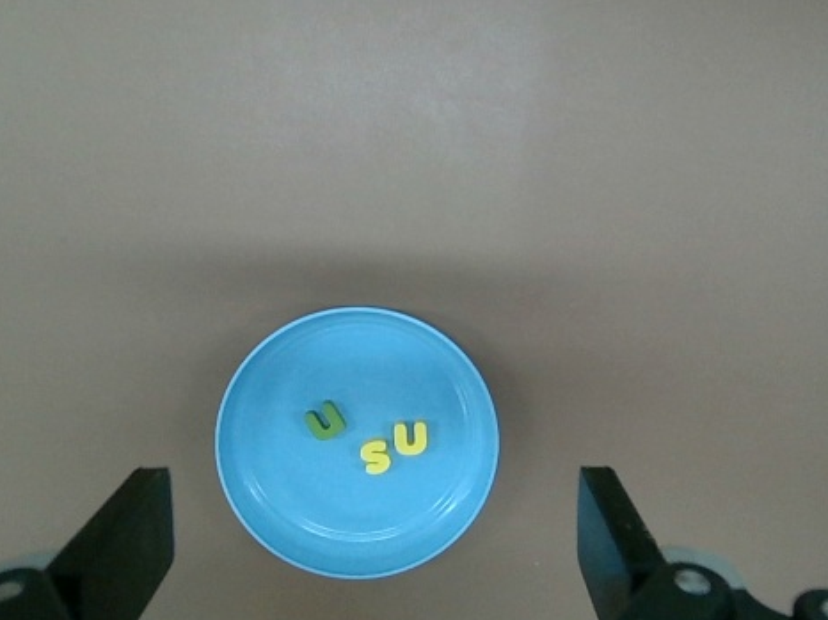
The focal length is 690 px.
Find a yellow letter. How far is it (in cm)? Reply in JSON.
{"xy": [409, 448], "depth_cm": 50.0}
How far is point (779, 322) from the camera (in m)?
0.511
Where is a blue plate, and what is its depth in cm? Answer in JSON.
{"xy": [299, 484], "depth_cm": 50.3}
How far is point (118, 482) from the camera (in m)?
0.501
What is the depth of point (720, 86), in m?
0.492
